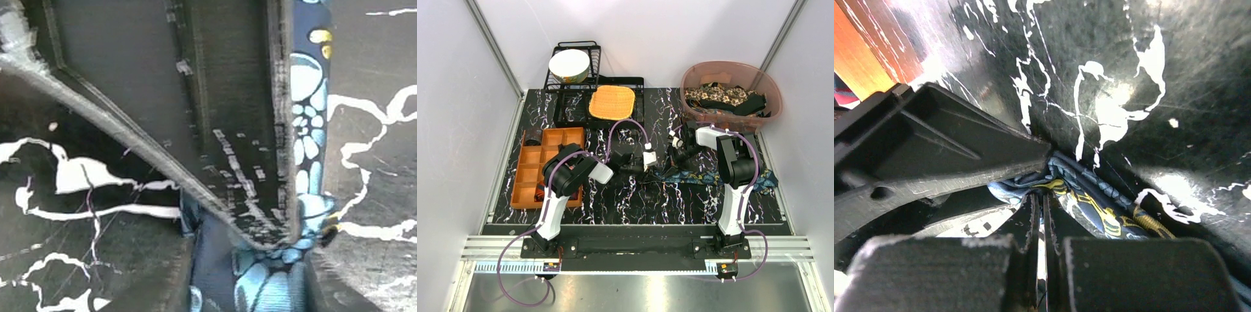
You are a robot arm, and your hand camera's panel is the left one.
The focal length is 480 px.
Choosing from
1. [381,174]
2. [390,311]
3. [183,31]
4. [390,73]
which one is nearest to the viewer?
[183,31]

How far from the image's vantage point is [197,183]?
0.122 m

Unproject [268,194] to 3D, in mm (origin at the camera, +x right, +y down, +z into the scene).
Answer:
(15, 10, 121)

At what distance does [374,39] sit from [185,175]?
0.119 m

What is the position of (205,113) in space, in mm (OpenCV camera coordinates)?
(-1, -10, 113)

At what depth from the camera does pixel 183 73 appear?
0.358ft

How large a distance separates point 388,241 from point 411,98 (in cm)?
6.2

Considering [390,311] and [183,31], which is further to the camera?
[390,311]

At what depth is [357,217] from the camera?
0.158m

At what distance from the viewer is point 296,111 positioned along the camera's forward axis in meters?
0.165

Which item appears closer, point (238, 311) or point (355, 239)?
point (238, 311)

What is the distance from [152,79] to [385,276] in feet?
0.321

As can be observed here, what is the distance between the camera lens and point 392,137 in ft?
0.569

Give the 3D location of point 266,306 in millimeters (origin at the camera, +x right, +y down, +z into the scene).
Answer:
(15, 39, 120)

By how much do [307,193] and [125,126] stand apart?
0.205 feet

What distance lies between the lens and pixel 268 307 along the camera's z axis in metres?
0.120

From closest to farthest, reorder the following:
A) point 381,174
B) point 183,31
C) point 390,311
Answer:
point 183,31, point 390,311, point 381,174

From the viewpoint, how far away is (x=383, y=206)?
0.160 m

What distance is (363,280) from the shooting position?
14.8 centimetres

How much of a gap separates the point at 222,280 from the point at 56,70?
6.6cm

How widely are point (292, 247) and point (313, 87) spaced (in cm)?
6.7

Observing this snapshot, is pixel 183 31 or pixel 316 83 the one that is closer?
pixel 183 31

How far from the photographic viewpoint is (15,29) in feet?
0.352
